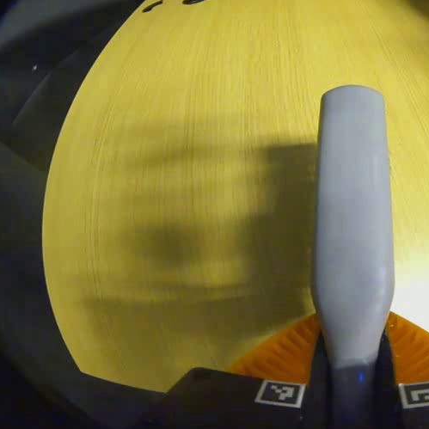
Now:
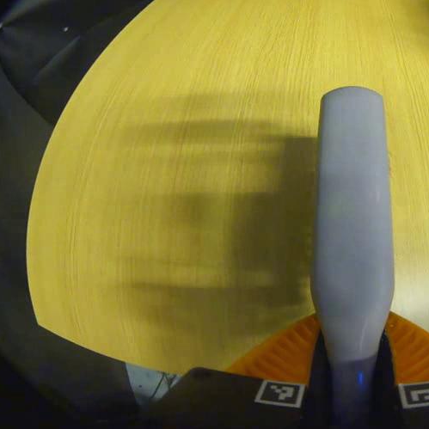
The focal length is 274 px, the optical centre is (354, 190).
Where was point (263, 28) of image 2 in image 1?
[245, 38]
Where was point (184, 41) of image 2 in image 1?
[168, 61]
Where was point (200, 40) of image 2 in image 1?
[185, 57]
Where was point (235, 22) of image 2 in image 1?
[216, 36]
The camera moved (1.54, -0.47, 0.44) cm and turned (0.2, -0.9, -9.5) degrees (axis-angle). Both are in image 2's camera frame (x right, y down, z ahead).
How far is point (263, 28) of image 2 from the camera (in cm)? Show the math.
Same point in image 1: (245, 38)
Lens distortion: too large to triangulate
Depth ≈ 22.7 cm
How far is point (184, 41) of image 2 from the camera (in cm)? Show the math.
Same point in image 1: (168, 61)
Lens distortion: too large to triangulate
Depth ≈ 20.5 cm
